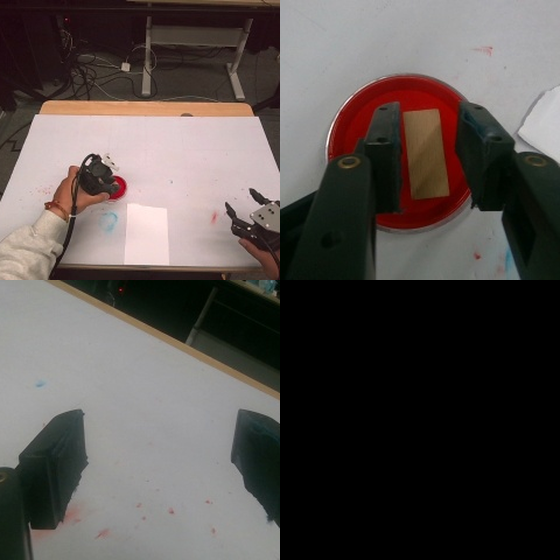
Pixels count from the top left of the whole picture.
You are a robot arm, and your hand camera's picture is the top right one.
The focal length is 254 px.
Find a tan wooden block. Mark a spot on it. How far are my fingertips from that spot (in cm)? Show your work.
Where the fingertips would meet: at (426, 129), depth ≈ 10.8 cm
Tan wooden block: at (426, 153), depth ≈ 9.2 cm
Forward = object depth - fingertip depth = 9.2 - 10.8 = -1.6 cm
Right of the fingertips ≈ -0.1 cm
Down from the fingertips ≈ 0.9 cm
Distance = sqrt(forward^2 + right^2 + down^2) = sqrt((-1.6)^2 + (-0.1)^2 + 0.9^2) = 1.8 cm
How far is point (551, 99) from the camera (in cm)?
14.1
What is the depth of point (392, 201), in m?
0.077
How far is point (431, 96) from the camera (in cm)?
13.0
